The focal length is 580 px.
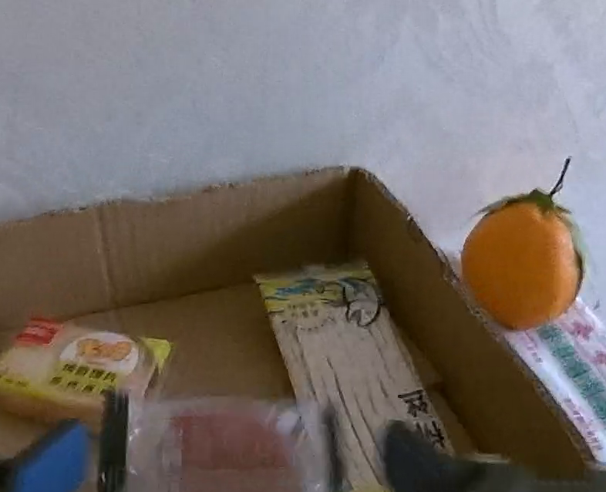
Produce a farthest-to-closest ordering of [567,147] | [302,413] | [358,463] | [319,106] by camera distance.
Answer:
[567,147], [319,106], [358,463], [302,413]

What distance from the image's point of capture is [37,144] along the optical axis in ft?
0.927

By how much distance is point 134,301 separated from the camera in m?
0.331

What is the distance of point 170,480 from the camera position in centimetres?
13.1

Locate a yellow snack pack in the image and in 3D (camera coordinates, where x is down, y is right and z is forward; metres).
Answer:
(71, 369), at (0.059, -0.111, 0.255)

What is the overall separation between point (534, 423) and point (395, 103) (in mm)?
205

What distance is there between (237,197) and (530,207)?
178 millimetres

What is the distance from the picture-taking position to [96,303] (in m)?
0.322

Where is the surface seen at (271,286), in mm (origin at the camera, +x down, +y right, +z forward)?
(22, -17, 315)

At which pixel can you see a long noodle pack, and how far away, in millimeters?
[348,360], 279 millimeters

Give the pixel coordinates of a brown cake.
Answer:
[232, 473]

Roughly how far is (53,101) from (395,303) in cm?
21.8

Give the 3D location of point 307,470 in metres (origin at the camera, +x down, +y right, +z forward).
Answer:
(0.054, 0.002, 0.132)

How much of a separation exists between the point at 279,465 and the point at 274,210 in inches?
8.59

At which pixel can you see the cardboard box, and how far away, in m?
(457, 306), 0.266 m

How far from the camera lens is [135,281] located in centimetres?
32.5

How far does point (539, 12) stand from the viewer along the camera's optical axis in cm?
33.3

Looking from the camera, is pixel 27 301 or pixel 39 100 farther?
pixel 27 301

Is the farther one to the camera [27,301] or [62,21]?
[27,301]

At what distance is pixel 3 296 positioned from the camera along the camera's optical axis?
29.5 cm

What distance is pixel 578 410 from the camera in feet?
0.997
